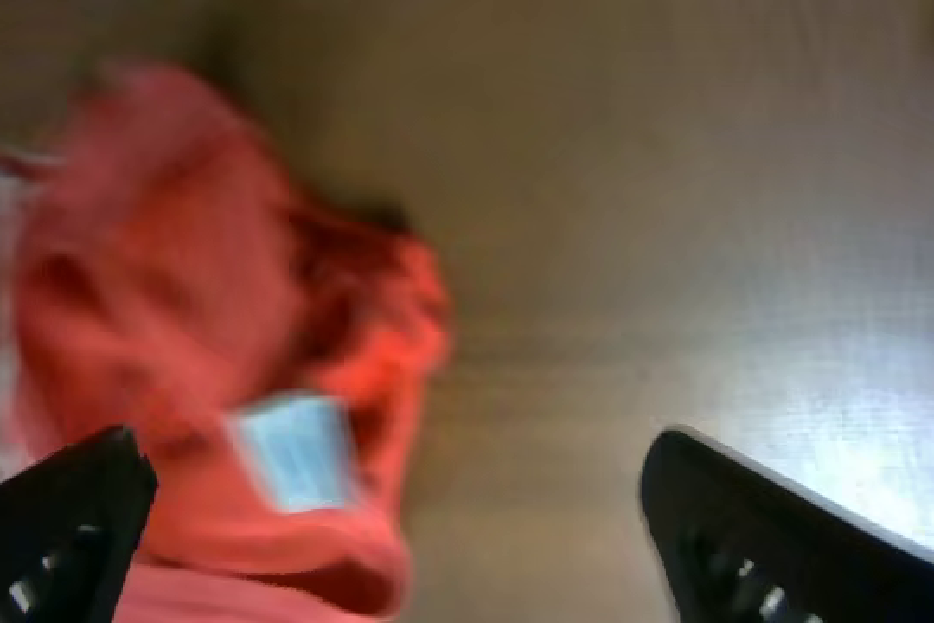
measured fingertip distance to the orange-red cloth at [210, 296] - 15.9 cm
